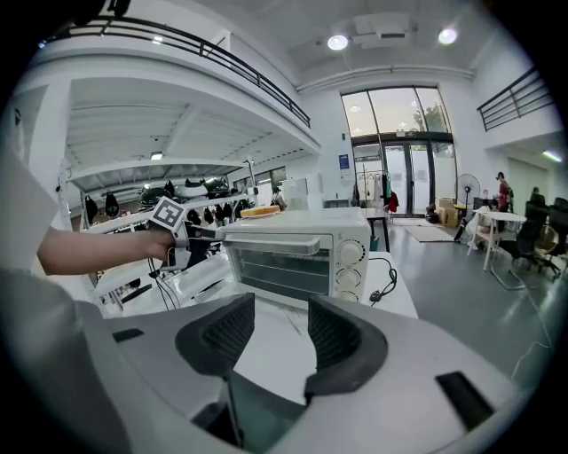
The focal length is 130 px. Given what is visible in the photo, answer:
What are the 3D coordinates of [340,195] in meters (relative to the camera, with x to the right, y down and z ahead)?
(1.854, -1.076, 3.984)

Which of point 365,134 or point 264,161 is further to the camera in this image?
point 264,161

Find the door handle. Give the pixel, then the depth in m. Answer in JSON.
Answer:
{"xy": [276, 245], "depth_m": 0.275}

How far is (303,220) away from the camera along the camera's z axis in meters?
0.33

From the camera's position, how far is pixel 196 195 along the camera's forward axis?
3.809 feet

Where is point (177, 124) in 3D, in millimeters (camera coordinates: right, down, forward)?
(-1637, -1640, 1440)

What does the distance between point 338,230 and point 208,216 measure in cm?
195.6

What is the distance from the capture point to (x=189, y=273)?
1.42m

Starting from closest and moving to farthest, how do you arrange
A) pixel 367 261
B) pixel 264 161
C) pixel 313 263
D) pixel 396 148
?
pixel 367 261 < pixel 313 263 < pixel 396 148 < pixel 264 161

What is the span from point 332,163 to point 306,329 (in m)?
4.51

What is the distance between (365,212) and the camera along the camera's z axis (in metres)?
1.66

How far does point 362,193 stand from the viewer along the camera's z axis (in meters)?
3.68

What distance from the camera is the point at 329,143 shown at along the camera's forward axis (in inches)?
145.09

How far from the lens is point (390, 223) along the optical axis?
3355 mm

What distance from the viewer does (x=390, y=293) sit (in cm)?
34.5

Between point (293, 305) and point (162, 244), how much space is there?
0.38m

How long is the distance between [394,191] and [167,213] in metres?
4.87

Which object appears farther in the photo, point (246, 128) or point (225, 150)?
point (225, 150)
